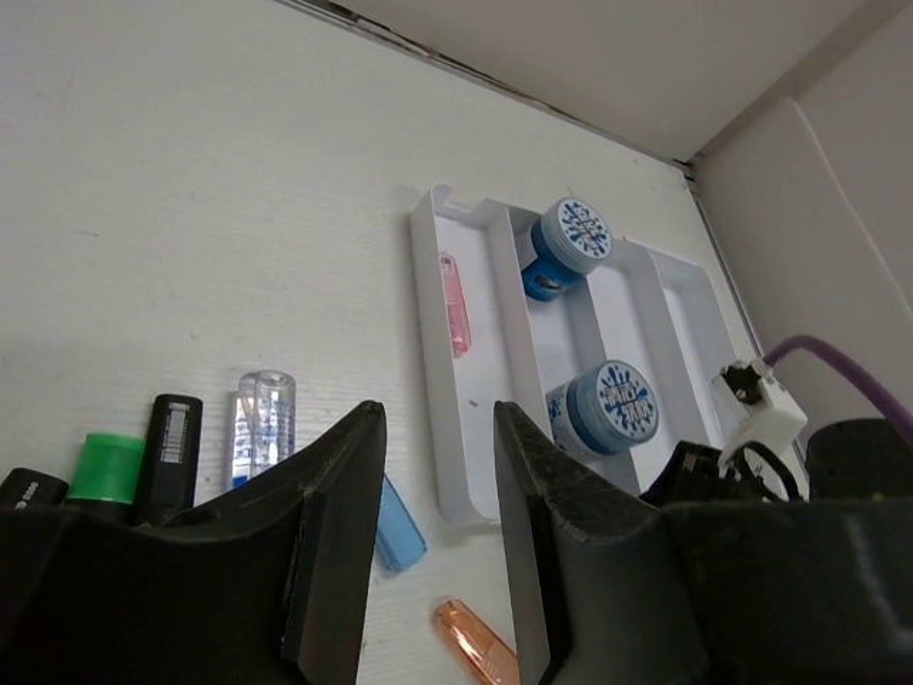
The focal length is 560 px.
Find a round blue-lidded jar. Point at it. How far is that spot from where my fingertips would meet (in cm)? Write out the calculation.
Where the fingertips would meet: pixel (438, 411), depth ≈ 14.9 cm
Round blue-lidded jar: pixel (568, 241), depth ≈ 44.4 cm
Ahead = object depth - fingertip depth = 44.4 - 14.9 = 29.5 cm
Right of the fingertips ≈ 9.2 cm
Down from the fingertips ≈ -10.3 cm
Total distance = √(ahead² + right² + down²) = √(29.5² + 9.2² + (-10.3)²) = 32.6 cm
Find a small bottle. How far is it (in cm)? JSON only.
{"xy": [482, 652], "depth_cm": 33.2}
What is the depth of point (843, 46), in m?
0.696
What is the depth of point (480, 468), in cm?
39.7
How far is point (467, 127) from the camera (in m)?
0.565
